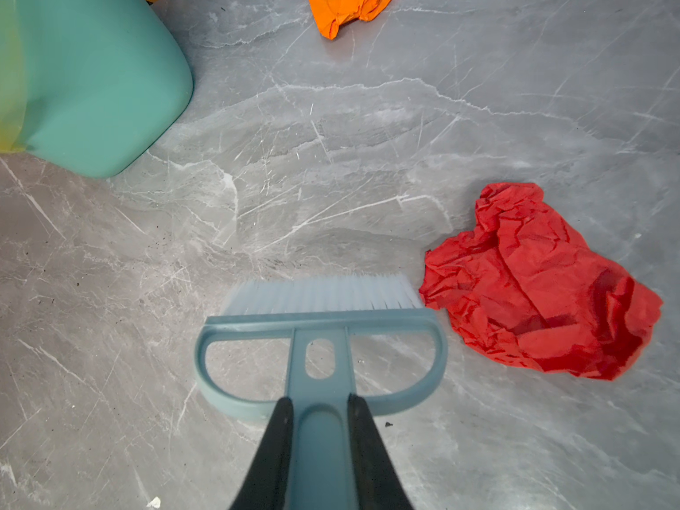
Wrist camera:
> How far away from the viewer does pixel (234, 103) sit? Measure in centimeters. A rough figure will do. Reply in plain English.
Pixel (234, 103) sits 32 cm from the camera.
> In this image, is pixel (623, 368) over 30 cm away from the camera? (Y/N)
N
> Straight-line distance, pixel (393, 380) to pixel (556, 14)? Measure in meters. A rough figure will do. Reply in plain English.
The distance from pixel (393, 380) to pixel (556, 14) is 0.29 m.
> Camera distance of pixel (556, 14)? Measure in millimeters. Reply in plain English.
Seen from the camera, pixel (556, 14) lies at a depth of 240 mm.
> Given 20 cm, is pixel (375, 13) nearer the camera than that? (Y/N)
N
